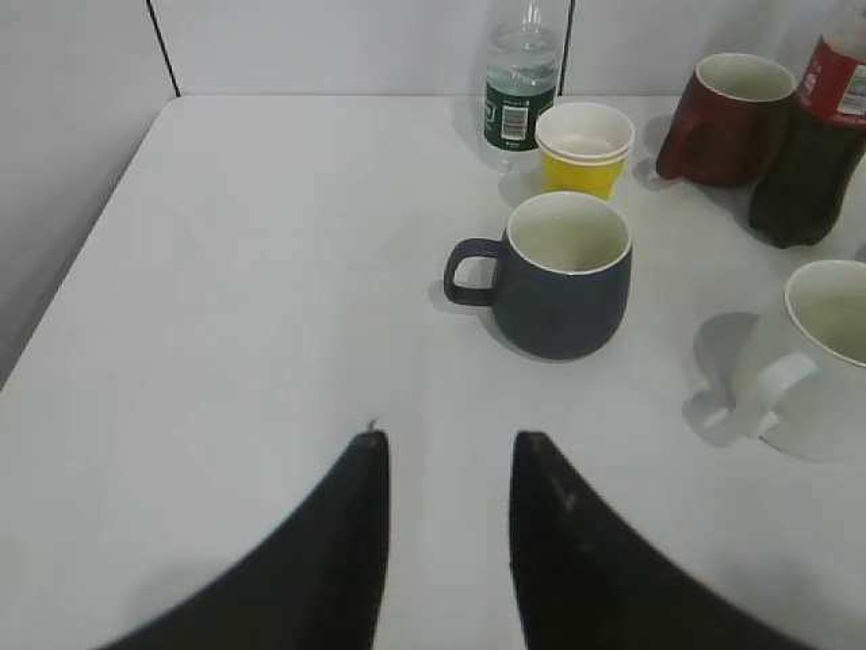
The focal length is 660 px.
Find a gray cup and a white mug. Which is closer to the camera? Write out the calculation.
Gray cup: at (559, 275), depth ≈ 39.1 cm
White mug: at (808, 362), depth ≈ 34.0 cm
Depths: 34.0 < 39.1
Closer to the camera: white mug
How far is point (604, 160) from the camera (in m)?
0.471
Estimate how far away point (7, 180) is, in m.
0.501
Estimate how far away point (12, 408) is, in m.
0.416
